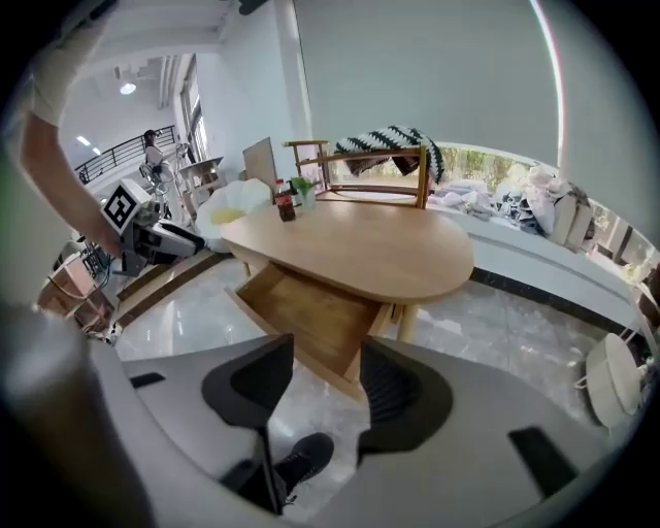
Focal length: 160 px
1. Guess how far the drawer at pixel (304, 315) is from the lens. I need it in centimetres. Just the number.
36.6
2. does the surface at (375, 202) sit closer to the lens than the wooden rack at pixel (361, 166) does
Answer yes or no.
yes
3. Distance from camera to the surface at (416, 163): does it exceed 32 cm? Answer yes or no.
yes
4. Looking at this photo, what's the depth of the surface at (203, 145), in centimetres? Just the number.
287.6
